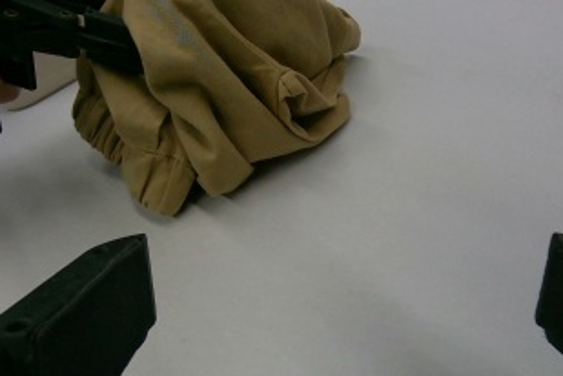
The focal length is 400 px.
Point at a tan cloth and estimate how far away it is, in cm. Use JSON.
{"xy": [235, 101], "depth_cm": 21.0}
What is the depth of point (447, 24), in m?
0.318
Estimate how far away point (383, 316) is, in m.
0.167
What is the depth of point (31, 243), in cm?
24.9
